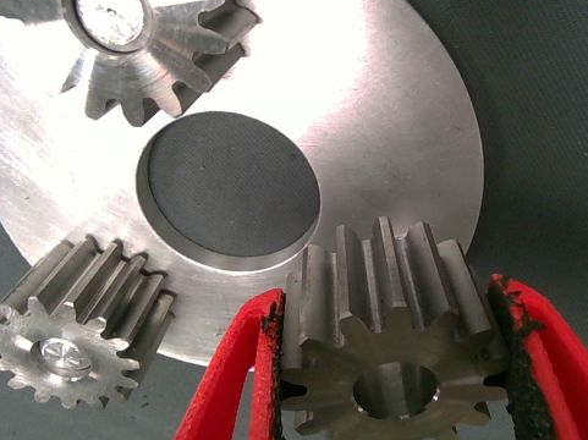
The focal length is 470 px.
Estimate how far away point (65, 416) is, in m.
0.183
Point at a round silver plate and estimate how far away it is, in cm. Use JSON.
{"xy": [344, 70], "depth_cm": 11.2}
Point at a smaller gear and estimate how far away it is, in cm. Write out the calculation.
Location: (77, 330)
Edges: (25, 274), (140, 380)
Span in pixels = sqrt((140 - 25)^2 + (380 - 274)^2) = 156 px
Actual span ≈ 4.1 cm
Depth = focal length * actual span / span in pixels = 470 * 4.1 / 156 = 12.4 cm
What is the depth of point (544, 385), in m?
0.068
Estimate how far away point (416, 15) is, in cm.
10.7
